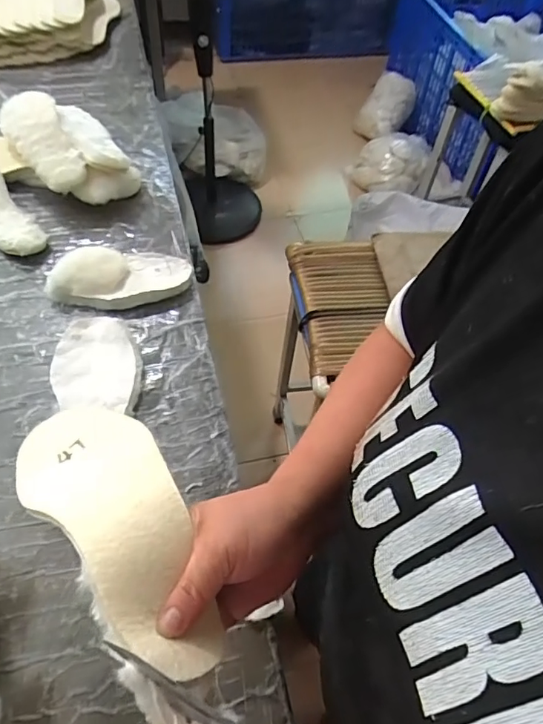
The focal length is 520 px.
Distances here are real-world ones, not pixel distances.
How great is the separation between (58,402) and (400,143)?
183.0 cm

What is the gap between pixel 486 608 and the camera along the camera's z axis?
0.218m

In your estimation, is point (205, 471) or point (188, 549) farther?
point (205, 471)

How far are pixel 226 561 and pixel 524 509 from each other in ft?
0.537

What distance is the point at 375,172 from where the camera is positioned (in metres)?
2.125

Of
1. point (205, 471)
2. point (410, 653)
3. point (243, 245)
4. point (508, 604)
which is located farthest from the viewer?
point (243, 245)

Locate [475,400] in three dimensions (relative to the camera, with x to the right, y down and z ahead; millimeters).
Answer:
(98, 18, 252)

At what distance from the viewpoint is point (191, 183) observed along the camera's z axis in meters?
2.019

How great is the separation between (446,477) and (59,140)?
0.801 meters

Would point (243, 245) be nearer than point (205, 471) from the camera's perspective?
No

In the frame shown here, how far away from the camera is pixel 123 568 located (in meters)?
0.296

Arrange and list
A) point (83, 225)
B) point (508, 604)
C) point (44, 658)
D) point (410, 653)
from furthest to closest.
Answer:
point (83, 225) > point (44, 658) > point (410, 653) > point (508, 604)

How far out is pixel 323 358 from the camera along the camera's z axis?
3.010 feet

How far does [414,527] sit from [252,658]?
0.302 metres

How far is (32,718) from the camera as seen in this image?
443 millimetres

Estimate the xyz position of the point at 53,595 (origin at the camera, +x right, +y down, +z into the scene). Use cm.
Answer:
(-20.7, 22.1, 49.7)

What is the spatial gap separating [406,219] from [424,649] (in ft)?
5.637

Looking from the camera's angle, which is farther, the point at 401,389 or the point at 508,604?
the point at 401,389

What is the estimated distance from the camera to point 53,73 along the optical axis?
1.053 m

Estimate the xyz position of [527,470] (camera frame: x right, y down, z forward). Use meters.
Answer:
(0.108, 0.046, 0.220)

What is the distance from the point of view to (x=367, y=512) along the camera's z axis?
278 millimetres

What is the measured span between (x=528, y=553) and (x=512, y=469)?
0.034 meters

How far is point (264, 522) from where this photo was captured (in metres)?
0.317
